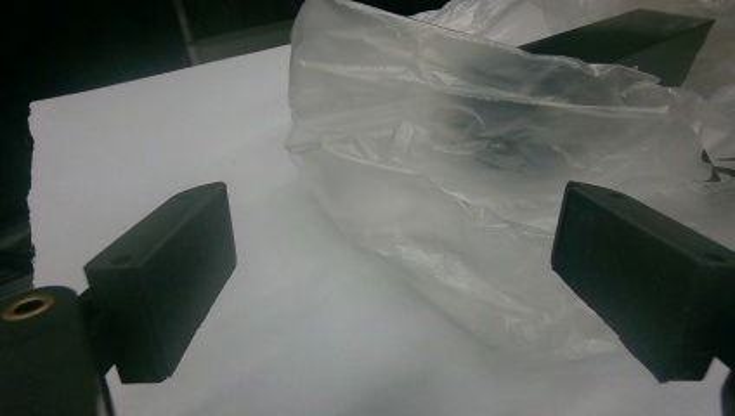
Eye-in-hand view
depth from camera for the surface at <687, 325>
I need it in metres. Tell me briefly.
Along the camera's viewing axis, the surface at <687, 325> is 0.06 metres out.
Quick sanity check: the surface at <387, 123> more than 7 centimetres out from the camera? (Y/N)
Y
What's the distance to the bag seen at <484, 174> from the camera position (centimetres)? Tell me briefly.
The camera is separated from the bag seen at <484, 174> by 15 centimetres.
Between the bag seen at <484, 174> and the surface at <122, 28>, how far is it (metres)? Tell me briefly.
The surface at <122, 28> and the bag seen at <484, 174> sit about 1.55 metres from each other.
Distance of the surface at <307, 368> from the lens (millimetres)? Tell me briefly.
Along the camera's viewing axis, the surface at <307, 368> is 151 millimetres out.
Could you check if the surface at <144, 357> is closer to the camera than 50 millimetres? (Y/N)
N
